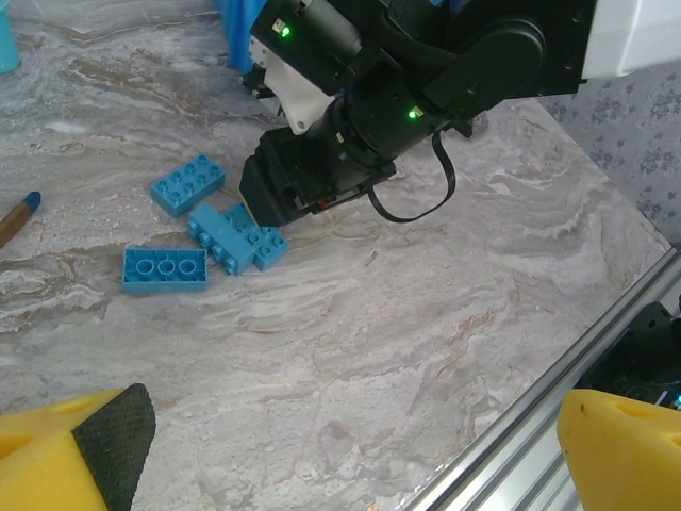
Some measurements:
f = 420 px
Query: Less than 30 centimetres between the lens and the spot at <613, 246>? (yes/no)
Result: no
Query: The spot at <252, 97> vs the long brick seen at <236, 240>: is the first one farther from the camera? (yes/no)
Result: yes
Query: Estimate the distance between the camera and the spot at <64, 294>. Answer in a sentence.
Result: The spot at <64, 294> appears at a camera distance of 32.5 centimetres.
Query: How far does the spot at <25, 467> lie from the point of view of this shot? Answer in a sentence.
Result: The distance between the camera and the spot at <25, 467> comes out to 6.1 centimetres.
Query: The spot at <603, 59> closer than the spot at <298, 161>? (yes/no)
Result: yes
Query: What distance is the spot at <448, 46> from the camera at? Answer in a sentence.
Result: The range from the camera to the spot at <448, 46> is 20.8 centimetres.
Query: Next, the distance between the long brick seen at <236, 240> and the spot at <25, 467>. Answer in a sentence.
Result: distance from the long brick seen at <236, 240> to the spot at <25, 467> is roughly 30.8 centimetres
